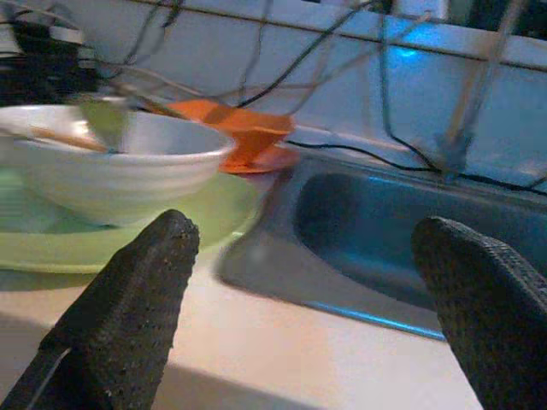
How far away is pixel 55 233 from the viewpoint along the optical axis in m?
0.216

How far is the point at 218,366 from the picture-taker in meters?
0.164

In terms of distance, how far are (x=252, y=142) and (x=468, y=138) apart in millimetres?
357

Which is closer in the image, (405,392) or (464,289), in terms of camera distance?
(464,289)

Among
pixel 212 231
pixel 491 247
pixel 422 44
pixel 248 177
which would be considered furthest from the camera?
pixel 422 44

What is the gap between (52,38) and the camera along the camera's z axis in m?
0.574

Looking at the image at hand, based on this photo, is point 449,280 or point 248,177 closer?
point 449,280

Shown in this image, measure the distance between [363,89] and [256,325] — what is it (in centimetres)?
48.2

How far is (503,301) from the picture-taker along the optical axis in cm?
6.6

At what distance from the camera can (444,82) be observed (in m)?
0.544

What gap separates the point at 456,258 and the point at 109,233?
0.688 ft

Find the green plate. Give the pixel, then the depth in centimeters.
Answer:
(128, 231), 23.4 centimeters

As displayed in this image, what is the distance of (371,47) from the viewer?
542mm

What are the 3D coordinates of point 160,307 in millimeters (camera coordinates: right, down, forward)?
(-25, 22, 75)

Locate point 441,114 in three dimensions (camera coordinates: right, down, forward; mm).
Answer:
(266, -145, 563)

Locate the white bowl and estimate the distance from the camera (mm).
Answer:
(110, 162), 190 mm

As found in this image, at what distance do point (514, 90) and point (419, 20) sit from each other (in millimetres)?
188

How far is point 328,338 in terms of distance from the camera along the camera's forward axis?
0.628ft

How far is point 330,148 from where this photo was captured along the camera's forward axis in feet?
2.031
